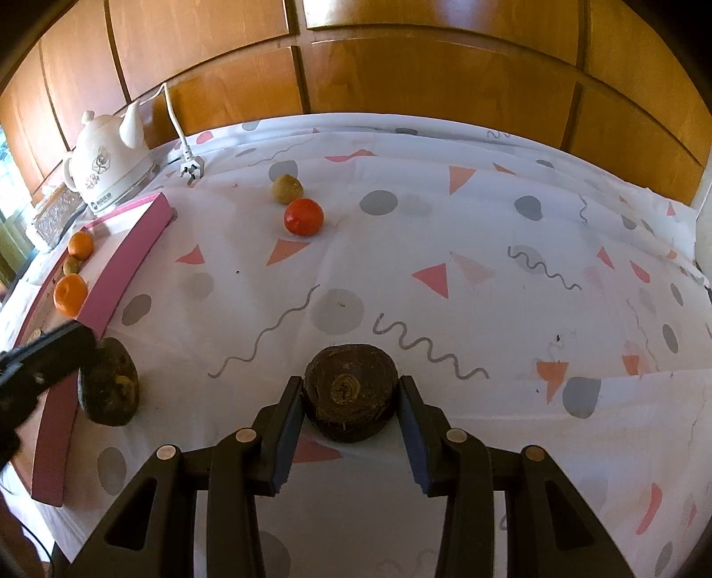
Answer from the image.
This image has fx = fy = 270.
Input: Roughly how far is the red tomato at [304, 217] from the small tan fruit at [287, 189] in the actual scene in inches? Reply in plain English.
Output: I get 1.9 inches.
Input: How far away from the viewer does the red tomato at [304, 217] sit in inches? Reply in plain English.
Output: About 7.1 inches.
Input: Which has more distance from the camera: the spot at pixel [314, 505] or the small tan fruit at [287, 189]? Reply in plain English.
Output: the small tan fruit at [287, 189]
Input: Which is nearest the camera out of the spot at pixel [275, 182] and the spot at pixel [489, 460]? Reply in plain English.
Output: I'd say the spot at pixel [489, 460].
Input: Now determine: the spot at pixel [258, 276] or the spot at pixel [353, 204], which is farther from the camera? Reply in plain English.
Output: The spot at pixel [353, 204] lies farther out.
Input: Estimate the camera's range to the spot at pixel [397, 129]. I need it in inches. Reply in plain English.
Output: Maybe 11.8 inches.
Input: Checking: how far is the spot at pixel [500, 391] from my camera right now in inches? Reply in plain English.
Output: Depth: 4.7 inches.
